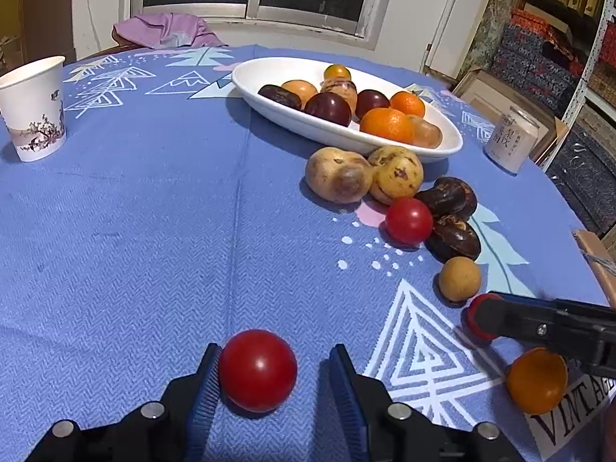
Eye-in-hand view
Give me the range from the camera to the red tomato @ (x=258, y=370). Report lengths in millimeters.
Roughly 101 millimeters from the viewpoint.
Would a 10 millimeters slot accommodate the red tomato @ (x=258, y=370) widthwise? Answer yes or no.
No.
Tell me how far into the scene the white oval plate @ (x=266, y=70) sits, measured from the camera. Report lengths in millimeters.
I'd estimate 316 millimeters.
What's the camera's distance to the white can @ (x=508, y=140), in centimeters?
Somewhere near 30.5 centimeters.
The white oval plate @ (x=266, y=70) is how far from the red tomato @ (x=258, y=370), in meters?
About 0.357 meters, straight-line.
